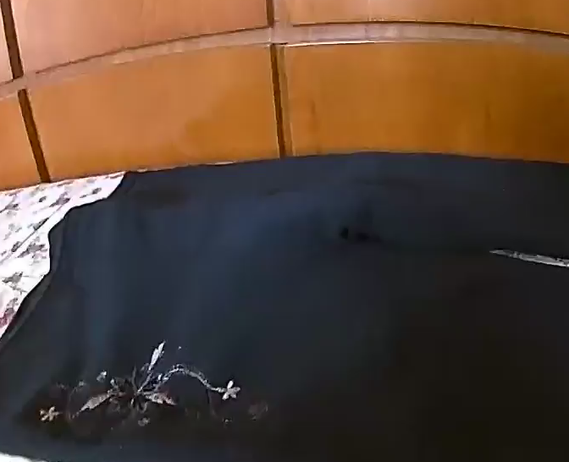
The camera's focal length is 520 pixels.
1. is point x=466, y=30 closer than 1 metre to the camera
yes
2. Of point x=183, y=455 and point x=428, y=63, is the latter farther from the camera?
yes
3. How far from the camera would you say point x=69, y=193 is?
0.636 metres
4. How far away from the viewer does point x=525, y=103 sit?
0.536 metres
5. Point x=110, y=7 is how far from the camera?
0.599 metres
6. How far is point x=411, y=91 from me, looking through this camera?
0.568 metres
